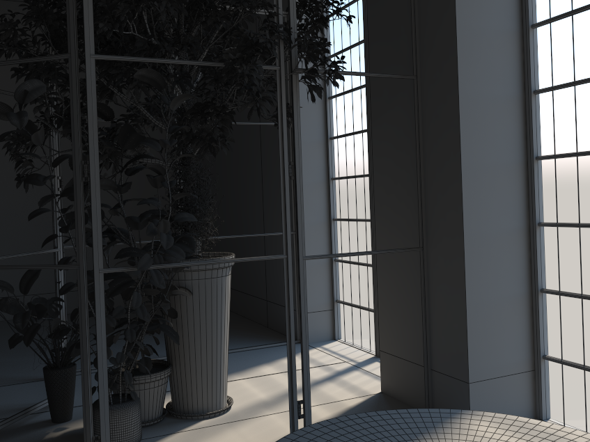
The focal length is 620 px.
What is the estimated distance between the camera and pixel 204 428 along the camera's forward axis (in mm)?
4064

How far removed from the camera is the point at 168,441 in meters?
3.86

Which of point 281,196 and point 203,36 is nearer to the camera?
point 281,196

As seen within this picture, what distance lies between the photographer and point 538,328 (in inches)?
156

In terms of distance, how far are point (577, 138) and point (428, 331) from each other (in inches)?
60.1

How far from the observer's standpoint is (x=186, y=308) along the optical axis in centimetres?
419

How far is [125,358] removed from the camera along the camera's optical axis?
12.0 ft

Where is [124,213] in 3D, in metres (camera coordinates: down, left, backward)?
(-0.05, 1.16, -4.21)

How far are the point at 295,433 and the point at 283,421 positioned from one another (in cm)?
128

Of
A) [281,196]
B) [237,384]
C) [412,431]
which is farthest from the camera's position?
[237,384]

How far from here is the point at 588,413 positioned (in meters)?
3.68

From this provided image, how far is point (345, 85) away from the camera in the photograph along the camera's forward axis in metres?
6.06

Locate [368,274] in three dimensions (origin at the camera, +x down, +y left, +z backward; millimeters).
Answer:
(506, -697, -5847)

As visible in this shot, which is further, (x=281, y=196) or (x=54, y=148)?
(x=54, y=148)

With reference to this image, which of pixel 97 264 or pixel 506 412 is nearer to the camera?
pixel 97 264

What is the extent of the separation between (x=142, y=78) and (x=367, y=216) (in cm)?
309

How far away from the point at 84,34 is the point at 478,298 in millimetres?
2719

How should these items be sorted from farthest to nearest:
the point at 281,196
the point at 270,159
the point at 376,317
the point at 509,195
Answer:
the point at 270,159, the point at 376,317, the point at 509,195, the point at 281,196

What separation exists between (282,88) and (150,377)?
6.74 ft

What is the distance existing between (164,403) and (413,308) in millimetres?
1828

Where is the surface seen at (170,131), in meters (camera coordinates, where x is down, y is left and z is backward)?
(-0.48, 0.66, -3.27)

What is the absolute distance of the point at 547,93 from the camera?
3825mm

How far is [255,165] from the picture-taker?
7334 mm
